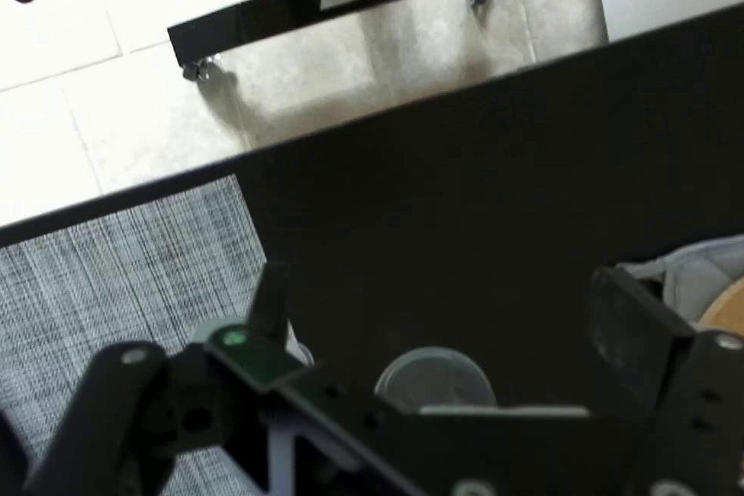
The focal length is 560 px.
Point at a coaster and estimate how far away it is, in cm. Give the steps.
Location: (436, 377)
Endpoints: (376, 382), (485, 374)
Span in pixels = √((485 − 376)² + (382 − 374)²) = 109 px
Actual span ≈ 8.2 cm
Distance = focal length × actual span ÷ span in pixels = 560 × 8.2 ÷ 109 = 42.1 cm
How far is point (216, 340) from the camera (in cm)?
11.3
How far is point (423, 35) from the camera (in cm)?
109.7
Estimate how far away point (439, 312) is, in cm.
44.1
